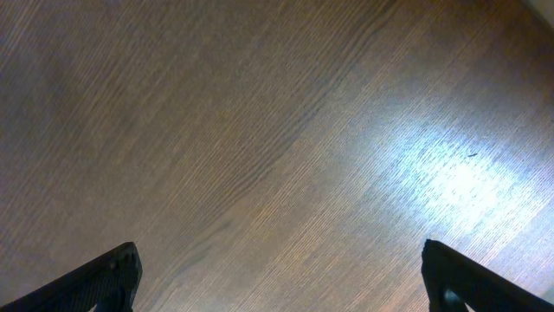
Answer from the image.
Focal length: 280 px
Q: Estimate depth: pixel (307, 282). Measure in m. Leave out the unit.
A: 0.331
Q: Give me the depth of pixel (271, 140). Measure in m. Leave out the unit.
A: 0.296
Q: Looking at this photo, would you say pixel (65, 30) is nearer to the camera than pixel (503, 183)?
A: yes
Q: How far into the scene is pixel (99, 173), counting from the camera (m)? Leave out the unit.
A: 0.297
Q: Compute the depth of pixel (18, 172) in camera coordinates. Measure in m. Leave out the unit.
A: 0.293
Q: Work out how far pixel (249, 169) is from the camera's viewpoint. Measure in m. Leave out the unit.
A: 0.301
Q: distance from pixel (65, 30) to pixel (503, 183) (m)? Leave out the unit.
A: 0.486
